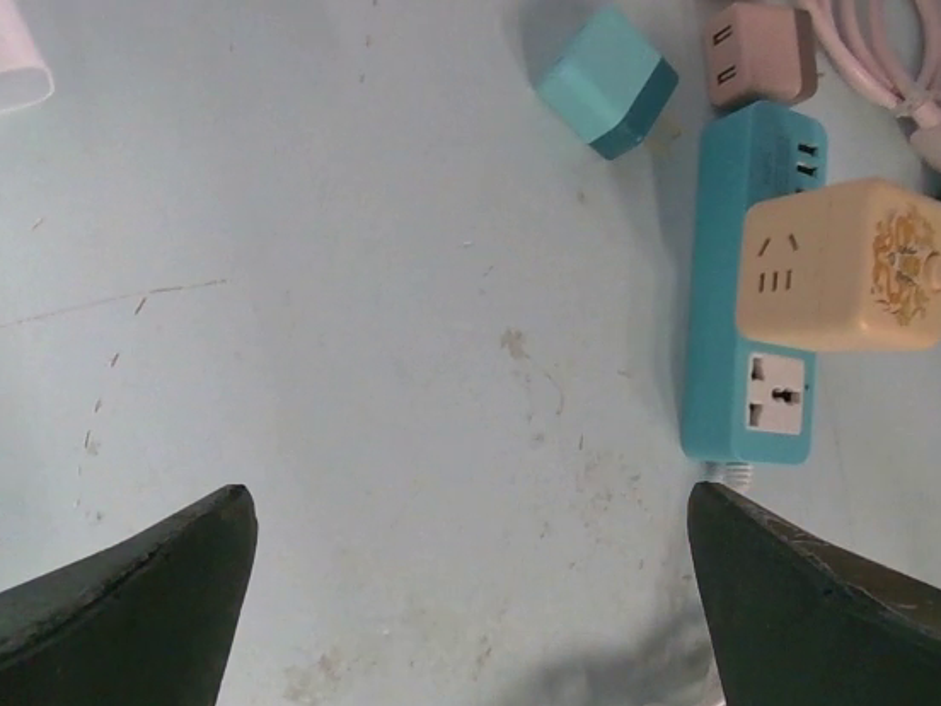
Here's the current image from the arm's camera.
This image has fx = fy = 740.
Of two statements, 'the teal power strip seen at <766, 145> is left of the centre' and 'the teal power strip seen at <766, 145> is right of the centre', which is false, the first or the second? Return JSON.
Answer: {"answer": "the first"}
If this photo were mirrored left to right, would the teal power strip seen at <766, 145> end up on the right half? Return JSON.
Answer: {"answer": "no"}
